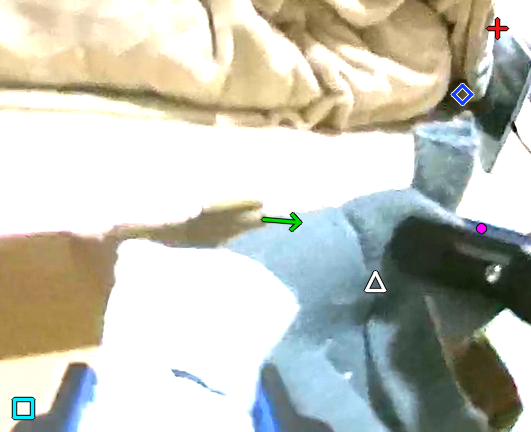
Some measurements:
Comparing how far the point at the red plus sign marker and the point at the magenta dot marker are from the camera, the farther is the point at the red plus sign marker.
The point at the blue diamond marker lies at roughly 71.3 centimeters from the camera.
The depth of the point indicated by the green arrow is 17.9 centimeters.
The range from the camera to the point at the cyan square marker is 16.6 centimeters.
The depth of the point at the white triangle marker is 17.4 centimeters.
